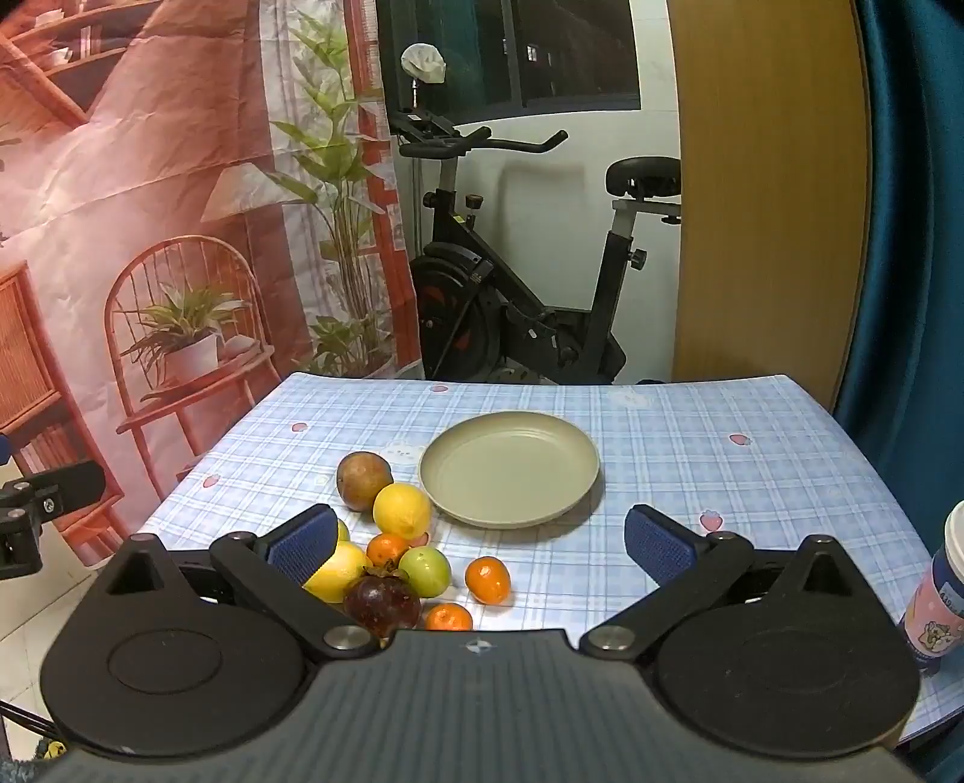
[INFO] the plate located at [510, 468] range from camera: 50.1 centimeters
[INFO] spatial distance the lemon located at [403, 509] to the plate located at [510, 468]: 14.7 centimeters
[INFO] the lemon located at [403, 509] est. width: 5.5 centimeters
